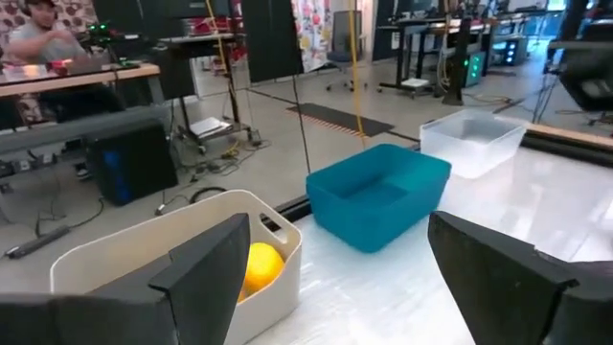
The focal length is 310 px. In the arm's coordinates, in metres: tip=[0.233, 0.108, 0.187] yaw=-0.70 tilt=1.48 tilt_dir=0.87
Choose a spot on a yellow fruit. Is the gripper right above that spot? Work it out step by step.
Yellow fruit: at (264, 262)
Where the gripper would land: below the picture
Offset right in the picture ≈ -0.055 m
Offset up in the picture ≈ 0.149 m
Picture right, in the arm's axes = (cos(yaw), sin(yaw)) = (cos(-0.70), sin(-0.70)) = (0.765, -0.644)
Picture up, in the arm's axes = (-sin(yaw), cos(yaw)) = (0.644, 0.765)
Move = offset right · picture right + offset up · picture up = -0.055 · (0.765, -0.644) + 0.149 · (0.644, 0.765) = (0.054, 0.149) m
Goal = tip + move = (0.233, 0.108) + (0.054, 0.149) = (0.287, 0.257) m
Distance to move = √(0.054² + 0.149²) = 0.158 m
Lined up (within 0.02 m)? 0.158 ≥ 0.02, so no
